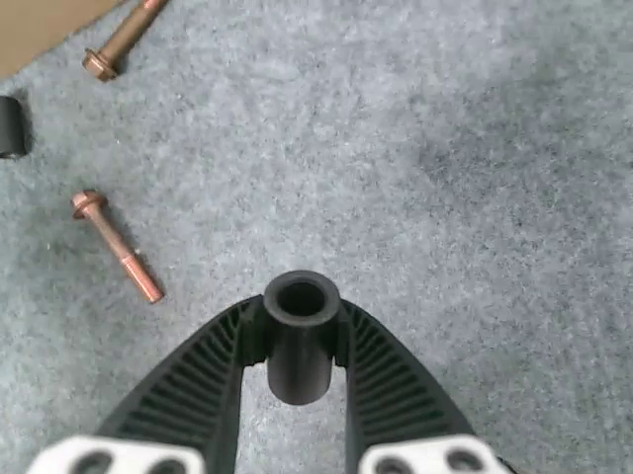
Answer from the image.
Q: Estimate depth: point x=574, y=140. Answer in cm. Number only.
A: 21.5
Q: Estimate depth: point x=203, y=142. Answer in cm. Number only.
A: 25.3
Q: Estimate depth: point x=70, y=180. Answer in cm. Number only.
A: 27.2
Q: Estimate depth: point x=482, y=123. Answer in cm. Number only.
A: 22.3
